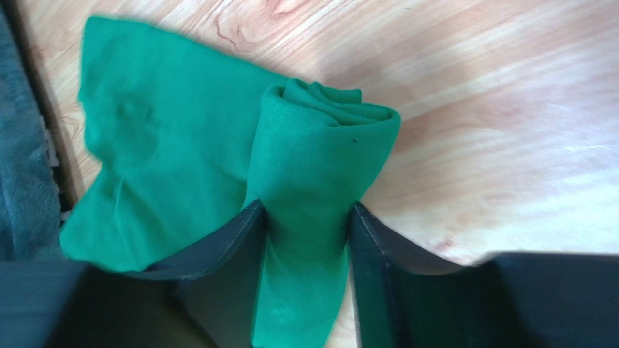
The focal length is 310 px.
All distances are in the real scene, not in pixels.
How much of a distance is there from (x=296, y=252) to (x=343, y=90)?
0.264 ft

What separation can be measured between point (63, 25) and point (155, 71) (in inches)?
5.51

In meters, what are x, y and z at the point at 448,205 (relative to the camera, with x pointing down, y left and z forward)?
(0.016, -0.070, 0.153)

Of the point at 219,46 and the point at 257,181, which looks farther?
the point at 219,46

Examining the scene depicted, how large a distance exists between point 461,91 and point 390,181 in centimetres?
5.5

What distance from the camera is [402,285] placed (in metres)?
0.062

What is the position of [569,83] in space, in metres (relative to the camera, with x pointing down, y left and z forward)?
(-0.036, -0.106, 0.124)

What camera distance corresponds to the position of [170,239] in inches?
9.03

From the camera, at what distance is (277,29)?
0.592 ft

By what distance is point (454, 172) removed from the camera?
0.490 feet

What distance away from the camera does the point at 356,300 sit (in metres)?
0.122

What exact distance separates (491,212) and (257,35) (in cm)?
16.0

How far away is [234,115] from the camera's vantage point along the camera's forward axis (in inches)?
7.60

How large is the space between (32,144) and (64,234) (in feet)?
0.291

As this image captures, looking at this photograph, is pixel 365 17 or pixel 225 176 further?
pixel 225 176

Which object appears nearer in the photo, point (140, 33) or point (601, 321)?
point (601, 321)

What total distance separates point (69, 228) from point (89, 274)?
0.988 feet

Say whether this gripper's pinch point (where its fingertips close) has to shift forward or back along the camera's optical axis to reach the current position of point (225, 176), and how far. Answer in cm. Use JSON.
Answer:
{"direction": "forward", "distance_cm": 5.5}

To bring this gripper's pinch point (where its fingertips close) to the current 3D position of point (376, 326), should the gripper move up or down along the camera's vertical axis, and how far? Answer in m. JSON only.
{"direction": "down", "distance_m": 0.025}

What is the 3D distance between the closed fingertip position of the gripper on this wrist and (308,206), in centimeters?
1.7

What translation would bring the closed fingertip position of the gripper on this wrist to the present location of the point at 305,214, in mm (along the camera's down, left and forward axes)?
(1, -1, -16)

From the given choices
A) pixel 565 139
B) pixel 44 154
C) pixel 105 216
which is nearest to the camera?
pixel 565 139

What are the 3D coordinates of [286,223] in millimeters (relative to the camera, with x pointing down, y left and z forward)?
(22, 8, 135)

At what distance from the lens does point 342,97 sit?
0.487 ft

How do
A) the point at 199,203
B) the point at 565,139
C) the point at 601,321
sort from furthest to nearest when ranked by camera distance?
the point at 199,203, the point at 565,139, the point at 601,321

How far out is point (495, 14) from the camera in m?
0.131

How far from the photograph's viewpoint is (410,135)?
15.6cm
